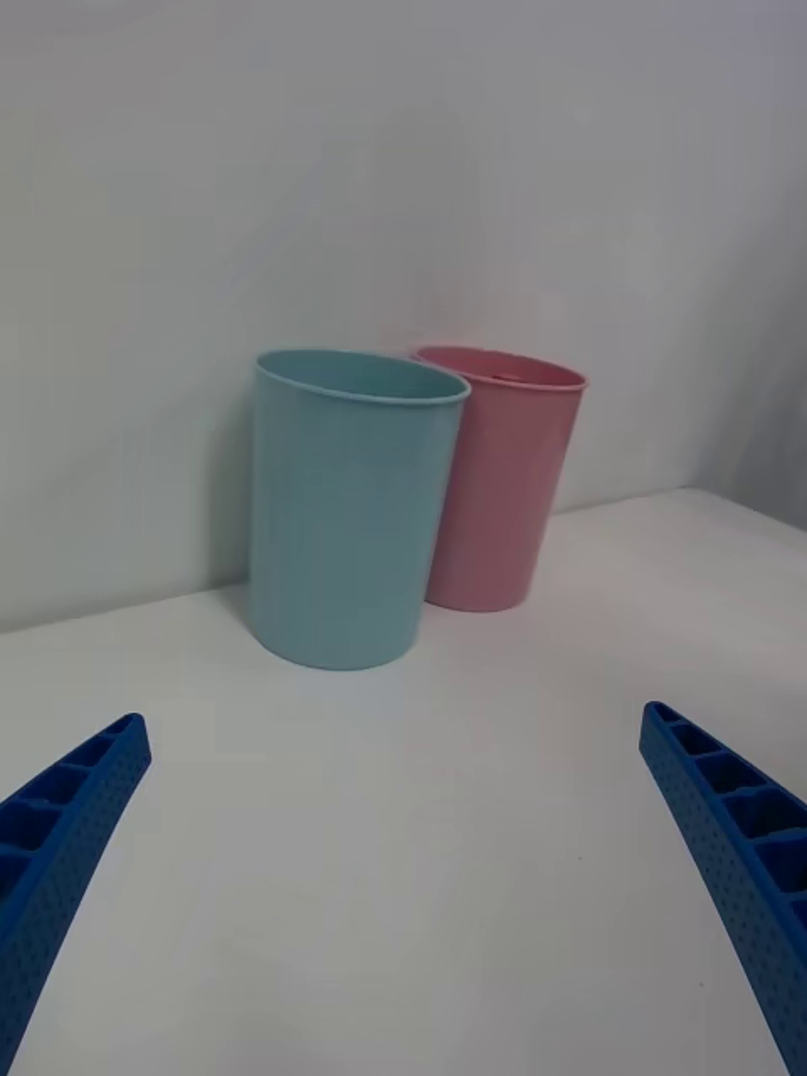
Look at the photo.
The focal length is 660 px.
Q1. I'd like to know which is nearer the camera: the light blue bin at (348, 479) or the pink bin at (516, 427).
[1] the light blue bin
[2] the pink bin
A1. 1

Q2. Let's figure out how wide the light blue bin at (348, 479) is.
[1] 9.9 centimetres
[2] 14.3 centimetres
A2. 2

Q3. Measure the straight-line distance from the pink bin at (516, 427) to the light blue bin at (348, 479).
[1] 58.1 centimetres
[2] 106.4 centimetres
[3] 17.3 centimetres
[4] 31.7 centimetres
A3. 3

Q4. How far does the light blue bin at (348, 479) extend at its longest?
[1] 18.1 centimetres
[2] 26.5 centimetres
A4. 2

